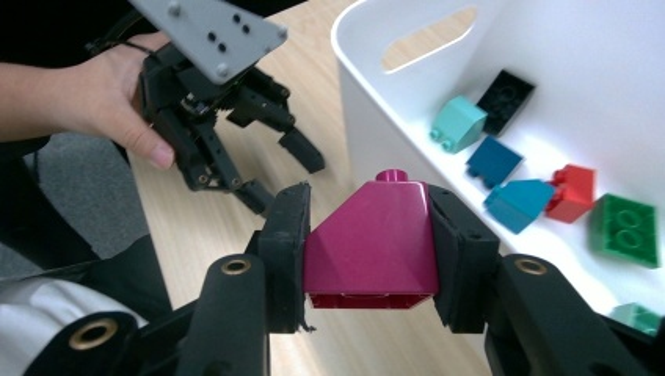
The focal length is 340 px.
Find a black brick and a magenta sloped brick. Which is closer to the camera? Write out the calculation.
Black brick: pixel (507, 96), depth ≈ 29.0 cm
Magenta sloped brick: pixel (374, 242), depth ≈ 8.6 cm
Comparison: 8.6 < 29.0
Answer: magenta sloped brick
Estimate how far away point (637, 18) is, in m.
0.203
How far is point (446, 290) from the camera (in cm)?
7.9
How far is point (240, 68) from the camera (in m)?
0.183
